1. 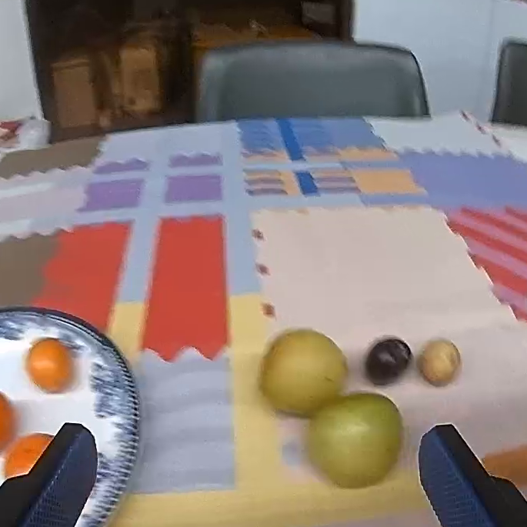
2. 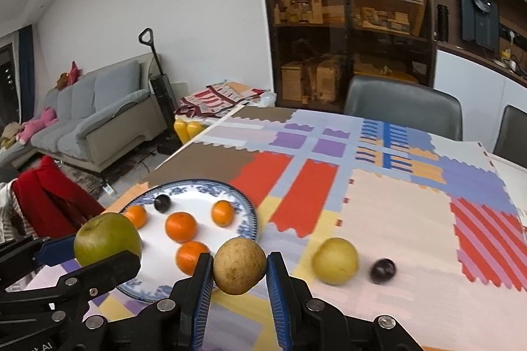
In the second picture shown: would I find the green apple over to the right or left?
Left.
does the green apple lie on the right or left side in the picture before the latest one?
Right.
